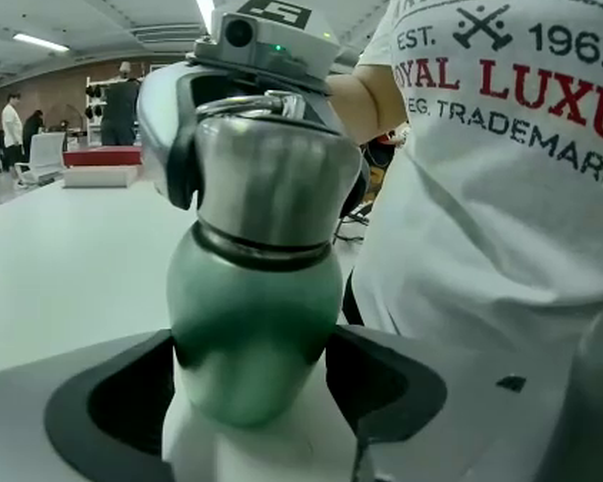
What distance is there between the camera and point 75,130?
8.431 feet

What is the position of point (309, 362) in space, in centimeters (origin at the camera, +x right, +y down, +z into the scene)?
(0.6, 6.0, 10.2)

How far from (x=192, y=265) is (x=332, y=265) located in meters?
0.056

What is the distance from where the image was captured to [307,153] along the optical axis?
0.200 ft

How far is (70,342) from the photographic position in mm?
90

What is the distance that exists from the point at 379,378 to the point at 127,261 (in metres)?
0.240

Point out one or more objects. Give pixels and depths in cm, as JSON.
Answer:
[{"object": "bottle", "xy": [253, 305], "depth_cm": 7.4}]

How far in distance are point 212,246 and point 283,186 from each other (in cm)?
3.4

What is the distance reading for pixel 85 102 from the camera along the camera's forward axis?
2426 millimetres

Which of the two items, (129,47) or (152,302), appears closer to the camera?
(152,302)

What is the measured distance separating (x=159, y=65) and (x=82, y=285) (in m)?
5.018

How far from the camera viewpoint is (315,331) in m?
0.091

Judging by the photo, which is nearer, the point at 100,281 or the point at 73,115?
the point at 100,281

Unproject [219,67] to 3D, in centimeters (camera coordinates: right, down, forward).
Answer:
(-4.2, -10.1, 9.6)

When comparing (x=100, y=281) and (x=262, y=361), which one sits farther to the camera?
(x=100, y=281)

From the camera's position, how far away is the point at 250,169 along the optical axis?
2.36 inches

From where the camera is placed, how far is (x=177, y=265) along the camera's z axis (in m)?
0.078

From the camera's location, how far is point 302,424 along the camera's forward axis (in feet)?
0.351
